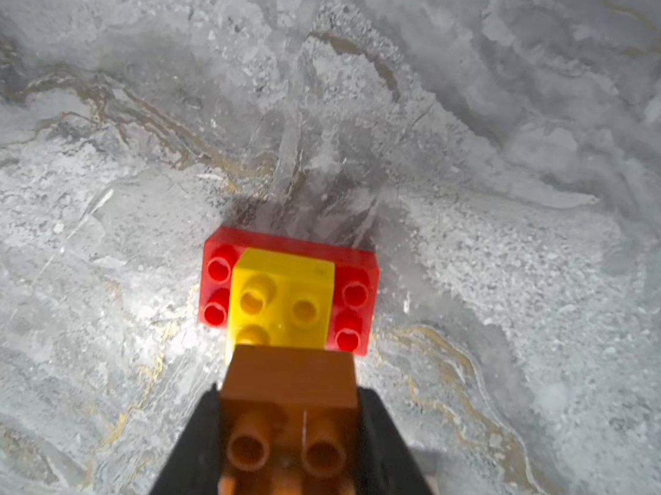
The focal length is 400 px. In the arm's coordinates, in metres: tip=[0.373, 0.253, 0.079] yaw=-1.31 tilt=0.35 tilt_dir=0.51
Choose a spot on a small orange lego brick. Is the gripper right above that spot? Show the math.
Small orange lego brick: at (288, 394)
Going straight down, the gripper lands at: (295, 414)
Error right in the picture ≈ -0.001 m
Error up in the picture ≈ 0.011 m
Picture right, in the arm's axes = (cos(yaw), sin(yaw)) = (cos(-1.31), sin(-1.31)) = (0.258, -0.966)
Picture up, in the arm's axes = (-sin(yaw), cos(yaw)) = (0.966, 0.258)
Move = error right × picture right + error up × picture up = -0.001 × (0.258, -0.966) + 0.011 × (0.966, 0.258) = (0.010, 0.004) m
Target = tip + move = (0.373, 0.253) + (0.010, 0.004) = (0.383, 0.257) m
Length of the move = √(0.010² + 0.004²) = 0.011 m
Lined up (within 0.02 m)? 0.011 < 0.02, so yes
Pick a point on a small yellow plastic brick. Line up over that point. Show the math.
Small yellow plastic brick: at (280, 285)
Going straight down, the gripper lands at: (295, 414)
Error right in the picture ≈ -0.008 m
Error up in the picture ≈ 0.019 m
Picture right, in the arm's axes = (cos(yaw), sin(yaw)) = (cos(-1.31), sin(-1.31)) = (0.258, -0.966)
Picture up, in the arm's axes = (-sin(yaw), cos(yaw)) = (0.966, 0.258)
Move = error right × picture right + error up × picture up = -0.008 × (0.258, -0.966) + 0.019 × (0.966, 0.258) = (0.016, 0.013) m
Target = tip + move = (0.373, 0.253) + (0.016, 0.013) = (0.389, 0.266) m
Length of the move = √(0.016² + 0.013²) = 0.021 m
Lined up already (within 0.02 m)? 0.021 ≥ 0.02, so no
